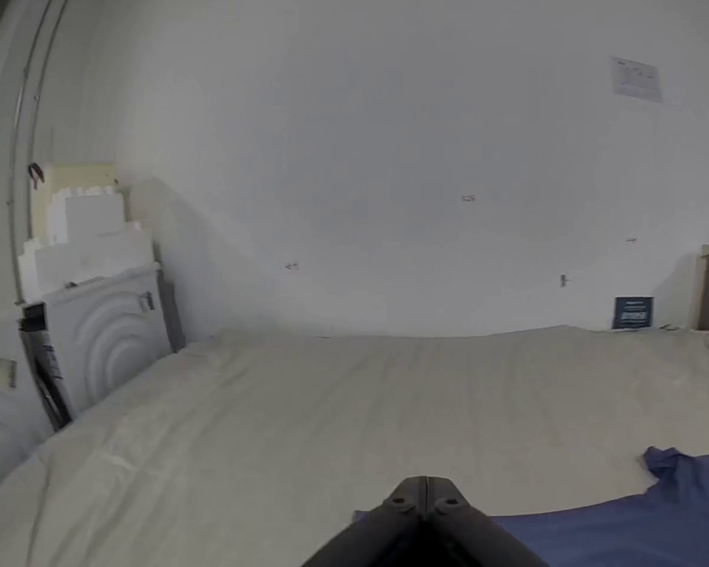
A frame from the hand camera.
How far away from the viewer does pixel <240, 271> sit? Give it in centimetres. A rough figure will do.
Approx. 133 cm
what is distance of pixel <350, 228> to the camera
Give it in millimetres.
Approx. 1185 mm
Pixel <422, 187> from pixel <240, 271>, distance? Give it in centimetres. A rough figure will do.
Approx. 77 cm
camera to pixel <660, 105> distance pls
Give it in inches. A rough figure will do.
Approx. 31 in
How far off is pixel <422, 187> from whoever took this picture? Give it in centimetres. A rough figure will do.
Approx. 110 cm
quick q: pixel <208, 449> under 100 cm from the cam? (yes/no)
Yes
